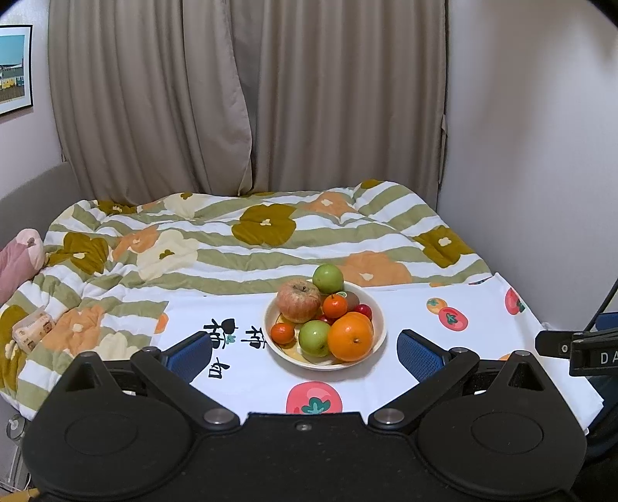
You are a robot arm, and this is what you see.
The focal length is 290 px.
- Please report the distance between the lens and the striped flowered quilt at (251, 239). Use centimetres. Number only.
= 106.4
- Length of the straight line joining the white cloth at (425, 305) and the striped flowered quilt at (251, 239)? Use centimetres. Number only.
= 71.9
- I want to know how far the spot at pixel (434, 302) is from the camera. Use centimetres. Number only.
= 51.9
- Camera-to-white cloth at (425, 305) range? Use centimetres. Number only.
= 51.4
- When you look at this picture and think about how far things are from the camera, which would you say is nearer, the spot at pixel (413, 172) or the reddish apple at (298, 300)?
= reddish apple at (298, 300)
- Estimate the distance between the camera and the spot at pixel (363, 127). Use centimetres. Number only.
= 132.7
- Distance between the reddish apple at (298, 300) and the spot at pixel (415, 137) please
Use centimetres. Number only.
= 133.7
